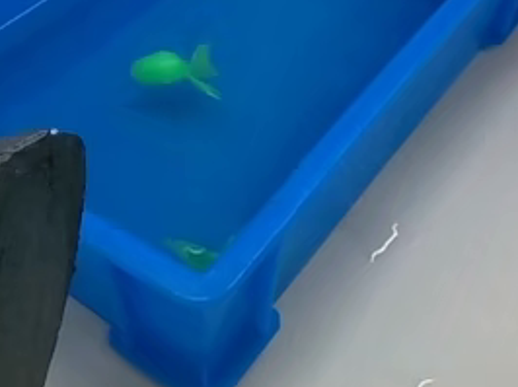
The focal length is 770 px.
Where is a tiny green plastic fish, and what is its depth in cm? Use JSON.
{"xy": [164, 67], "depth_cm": 28.2}
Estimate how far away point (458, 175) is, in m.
0.28
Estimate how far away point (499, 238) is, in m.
0.27
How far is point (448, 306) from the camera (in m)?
0.25
